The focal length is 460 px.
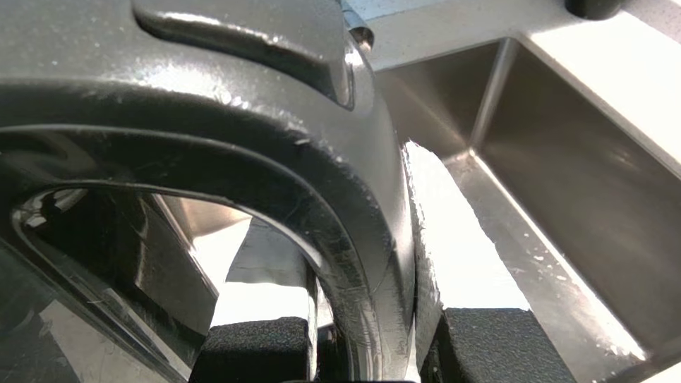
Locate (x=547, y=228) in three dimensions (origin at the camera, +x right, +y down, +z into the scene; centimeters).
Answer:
(29.3, 5.3, 66.6)

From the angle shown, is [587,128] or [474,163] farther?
[474,163]

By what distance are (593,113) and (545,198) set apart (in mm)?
150

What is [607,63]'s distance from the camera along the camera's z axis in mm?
582

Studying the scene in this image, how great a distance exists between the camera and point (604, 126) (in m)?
0.532

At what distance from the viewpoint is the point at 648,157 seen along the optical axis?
493mm

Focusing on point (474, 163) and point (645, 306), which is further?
point (474, 163)

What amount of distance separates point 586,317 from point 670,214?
7.06 inches

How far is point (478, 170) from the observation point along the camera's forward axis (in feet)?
2.435

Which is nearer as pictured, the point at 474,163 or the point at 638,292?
the point at 638,292

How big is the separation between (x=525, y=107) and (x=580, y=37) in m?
0.109

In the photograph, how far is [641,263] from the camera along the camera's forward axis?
1.786 ft

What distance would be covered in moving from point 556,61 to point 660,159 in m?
0.171

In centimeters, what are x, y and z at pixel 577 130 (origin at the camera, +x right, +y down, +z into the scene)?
(28.7, -7.5, 56.8)

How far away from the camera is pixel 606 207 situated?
56.4 cm

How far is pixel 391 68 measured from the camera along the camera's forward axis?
0.571 meters

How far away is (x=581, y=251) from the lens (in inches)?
24.49

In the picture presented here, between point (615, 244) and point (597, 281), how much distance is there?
6.8 centimetres

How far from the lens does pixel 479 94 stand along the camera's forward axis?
679mm

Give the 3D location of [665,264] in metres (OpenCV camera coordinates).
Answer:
(0.353, 0.080, 0.516)

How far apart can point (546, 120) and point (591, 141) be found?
0.069 metres
